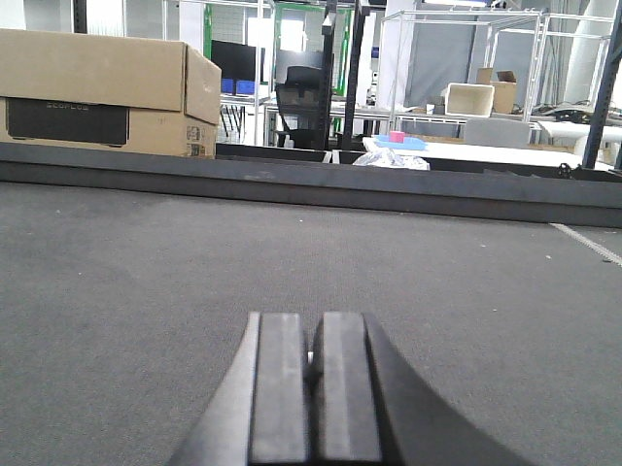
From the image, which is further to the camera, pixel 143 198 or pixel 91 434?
pixel 143 198

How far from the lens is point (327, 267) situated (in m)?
0.616

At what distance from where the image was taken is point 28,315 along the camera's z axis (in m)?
0.456

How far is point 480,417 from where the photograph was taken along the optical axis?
35.4cm

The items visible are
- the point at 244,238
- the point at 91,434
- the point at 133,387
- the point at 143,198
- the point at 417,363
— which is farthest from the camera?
the point at 143,198

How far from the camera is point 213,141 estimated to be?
1.119 meters

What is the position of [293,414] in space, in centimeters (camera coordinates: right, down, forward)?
(-0.3, 3.3, 8.2)

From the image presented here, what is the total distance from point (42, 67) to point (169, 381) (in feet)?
2.627

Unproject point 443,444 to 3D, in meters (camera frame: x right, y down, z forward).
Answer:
(0.019, 0.033, 0.070)

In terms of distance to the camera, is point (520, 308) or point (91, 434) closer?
point (91, 434)

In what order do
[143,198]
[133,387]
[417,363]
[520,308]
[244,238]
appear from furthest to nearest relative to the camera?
[143,198] → [244,238] → [520,308] → [417,363] → [133,387]

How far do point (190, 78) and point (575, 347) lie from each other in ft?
2.541

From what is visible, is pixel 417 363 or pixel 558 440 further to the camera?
pixel 417 363

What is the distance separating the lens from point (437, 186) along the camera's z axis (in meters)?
0.909

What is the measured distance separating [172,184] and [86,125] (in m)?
0.199

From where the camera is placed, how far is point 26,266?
565mm

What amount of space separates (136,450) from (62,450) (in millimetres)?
44

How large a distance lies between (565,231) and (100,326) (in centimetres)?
74.8

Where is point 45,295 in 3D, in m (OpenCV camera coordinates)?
(-0.271, 0.080, 0.495)

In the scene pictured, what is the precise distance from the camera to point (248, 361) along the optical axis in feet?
0.311

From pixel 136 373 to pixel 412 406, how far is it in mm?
343

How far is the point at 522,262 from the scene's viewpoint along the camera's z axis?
0.680 m

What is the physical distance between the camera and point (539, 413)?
14.27 inches
